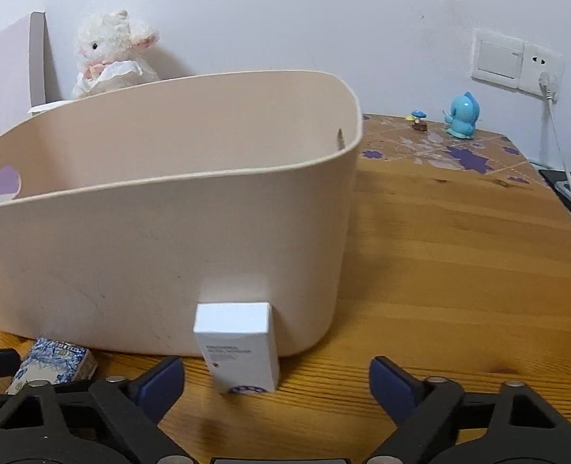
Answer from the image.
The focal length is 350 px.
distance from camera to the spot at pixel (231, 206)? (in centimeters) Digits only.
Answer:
11.8
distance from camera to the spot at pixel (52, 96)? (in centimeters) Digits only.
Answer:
62.9
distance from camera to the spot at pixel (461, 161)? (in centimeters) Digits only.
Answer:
42.1
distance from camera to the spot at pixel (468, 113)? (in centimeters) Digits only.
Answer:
46.2
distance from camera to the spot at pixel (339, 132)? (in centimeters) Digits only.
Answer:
24.1
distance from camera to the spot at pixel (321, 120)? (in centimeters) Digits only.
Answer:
27.5
